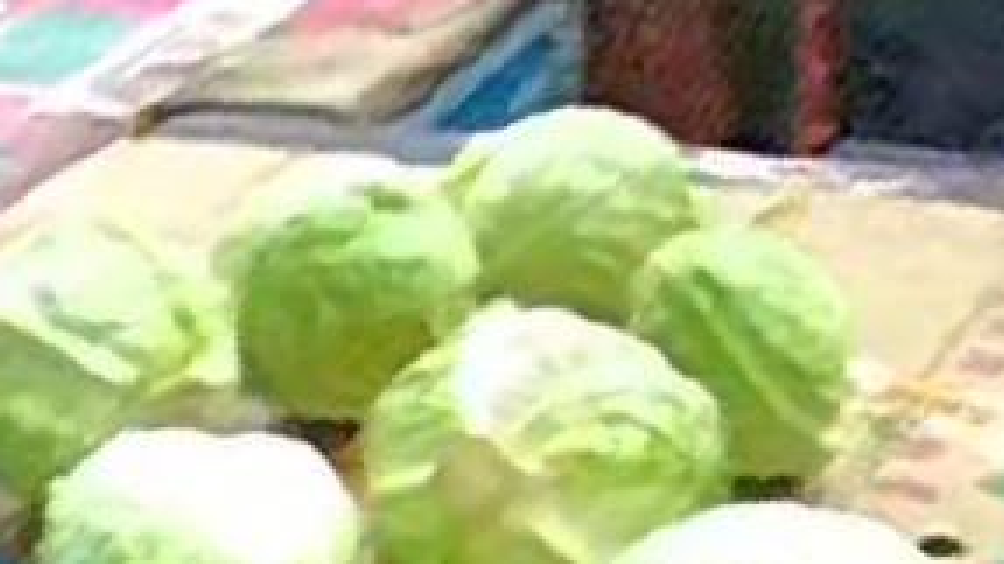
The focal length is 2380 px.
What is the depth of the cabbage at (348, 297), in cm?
131.6
